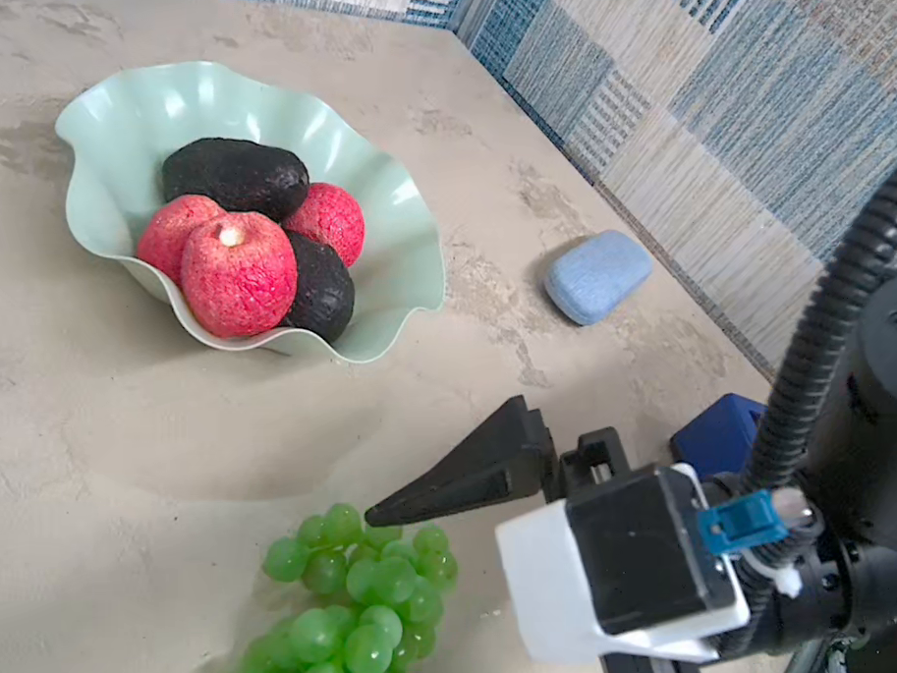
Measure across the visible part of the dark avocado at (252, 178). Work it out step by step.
Real size ≈ 8.9 cm
Edges: (164, 162), (307, 189)
Size in pixels = sqrt((307 - 164)^2 + (189 - 162)^2) = 146 px
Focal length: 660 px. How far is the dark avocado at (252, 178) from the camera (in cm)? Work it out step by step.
Distance = focal length * real size / size in pixels = 660 * 8.9 / 146 = 40.2 cm
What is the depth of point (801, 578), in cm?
21.4
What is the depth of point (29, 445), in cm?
29.9
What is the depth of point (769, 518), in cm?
14.6
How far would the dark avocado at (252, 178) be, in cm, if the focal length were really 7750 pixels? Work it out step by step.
Distance = focal length * real size / size in pixels = 7750 * 8.9 / 146 = 472.4 cm
